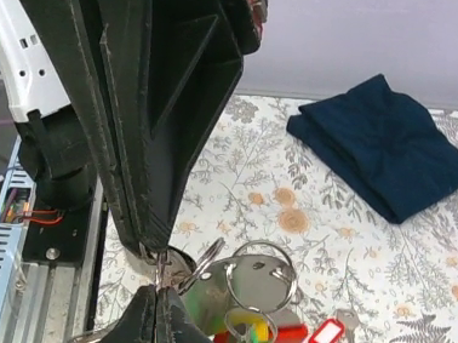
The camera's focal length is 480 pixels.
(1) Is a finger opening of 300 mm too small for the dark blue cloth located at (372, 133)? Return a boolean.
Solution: false
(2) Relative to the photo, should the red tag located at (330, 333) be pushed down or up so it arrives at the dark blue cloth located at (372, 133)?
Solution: up
